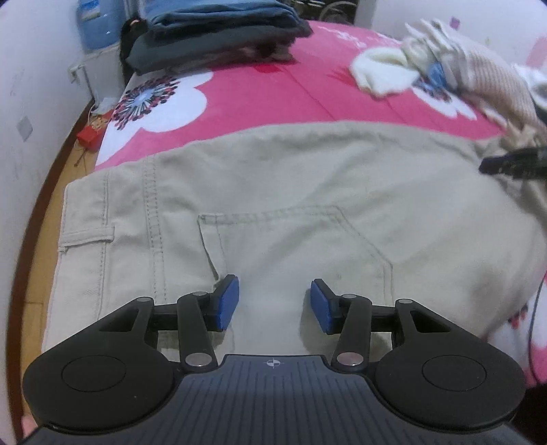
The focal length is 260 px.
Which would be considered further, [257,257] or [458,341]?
[257,257]

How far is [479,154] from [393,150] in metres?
0.194

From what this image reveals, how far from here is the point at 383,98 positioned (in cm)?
34.7

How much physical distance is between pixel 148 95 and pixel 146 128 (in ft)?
0.329

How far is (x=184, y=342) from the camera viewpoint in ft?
0.223

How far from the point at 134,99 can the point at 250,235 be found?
33.8 centimetres

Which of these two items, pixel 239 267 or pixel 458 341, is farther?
pixel 239 267

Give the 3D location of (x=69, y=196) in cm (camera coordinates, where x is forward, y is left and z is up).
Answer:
(14.5, 15.3, 2.2)

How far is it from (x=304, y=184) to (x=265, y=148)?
1.64 inches

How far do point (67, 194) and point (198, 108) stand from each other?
0.649ft

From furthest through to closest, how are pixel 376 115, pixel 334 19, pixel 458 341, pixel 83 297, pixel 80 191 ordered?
pixel 334 19, pixel 376 115, pixel 80 191, pixel 83 297, pixel 458 341

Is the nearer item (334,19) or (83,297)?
(83,297)

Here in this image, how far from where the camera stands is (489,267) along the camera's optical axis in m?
0.169

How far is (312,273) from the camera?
0.154 m

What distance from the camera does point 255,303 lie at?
140mm

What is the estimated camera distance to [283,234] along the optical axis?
0.167 m

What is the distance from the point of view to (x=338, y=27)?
2.076ft

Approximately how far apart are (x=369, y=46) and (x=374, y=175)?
1.935 ft

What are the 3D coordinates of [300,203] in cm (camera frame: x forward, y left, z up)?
(18.2, -1.9, 1.6)

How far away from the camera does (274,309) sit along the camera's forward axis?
0.456 ft

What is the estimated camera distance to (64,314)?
4.39 inches

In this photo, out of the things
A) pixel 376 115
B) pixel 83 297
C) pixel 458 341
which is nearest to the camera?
pixel 458 341

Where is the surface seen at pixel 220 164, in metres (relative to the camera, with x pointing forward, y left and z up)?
(0.182, 0.040, 0.045)
